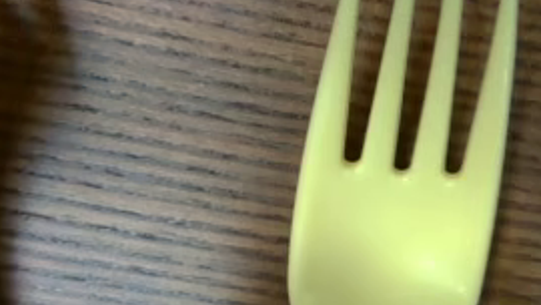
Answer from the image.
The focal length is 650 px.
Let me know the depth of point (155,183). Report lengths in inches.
4 in or so.
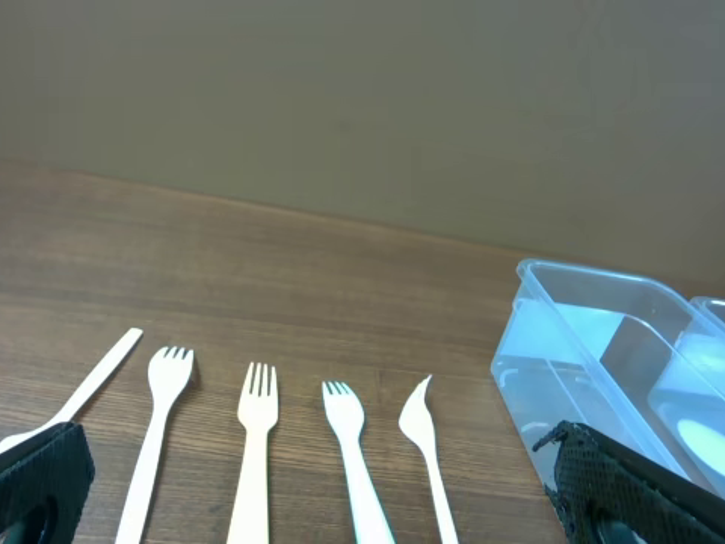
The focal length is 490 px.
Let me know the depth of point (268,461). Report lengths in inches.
11 in or so.
